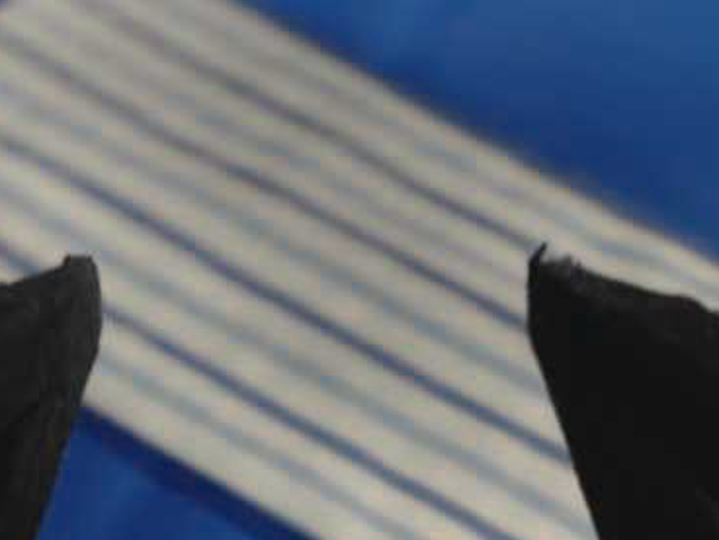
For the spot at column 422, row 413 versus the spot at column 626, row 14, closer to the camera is the spot at column 422, row 413.
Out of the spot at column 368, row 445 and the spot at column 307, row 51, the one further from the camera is the spot at column 307, row 51.
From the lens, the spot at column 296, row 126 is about 13.5 inches away.
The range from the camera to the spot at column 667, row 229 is 13.7 inches.
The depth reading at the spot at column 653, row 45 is 15.2 inches.
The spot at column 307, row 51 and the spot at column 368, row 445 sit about 4.8 inches from each other.
